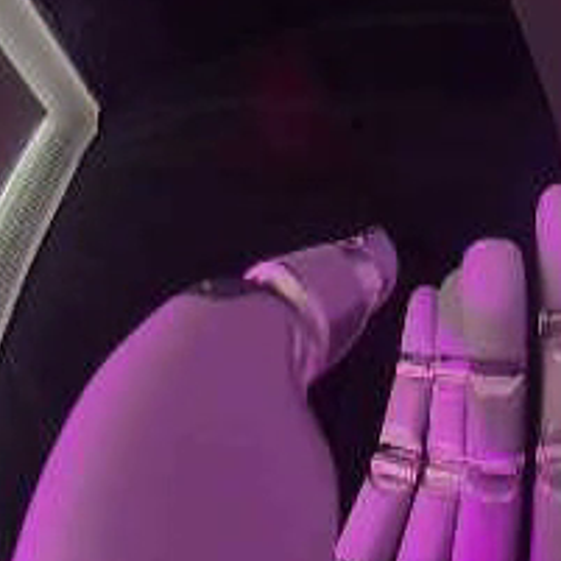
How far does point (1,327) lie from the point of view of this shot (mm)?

1082 mm from the camera.

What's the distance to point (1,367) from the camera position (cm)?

Maybe 106.4 cm.

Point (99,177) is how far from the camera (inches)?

Around 49.6 in.

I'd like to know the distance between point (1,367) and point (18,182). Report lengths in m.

~0.524 m

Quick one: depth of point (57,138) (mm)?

I'd estimate 1338 mm.

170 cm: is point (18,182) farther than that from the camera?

no

